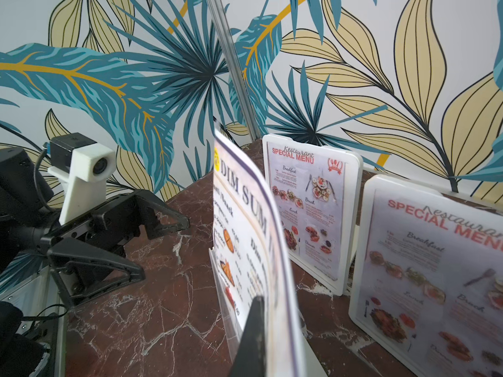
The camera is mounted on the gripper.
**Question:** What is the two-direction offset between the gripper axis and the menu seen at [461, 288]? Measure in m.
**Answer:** Shift 0.166 meters to the right and 0.064 meters down.

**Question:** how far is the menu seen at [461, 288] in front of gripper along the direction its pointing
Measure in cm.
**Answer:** Around 6.2 centimeters to go.

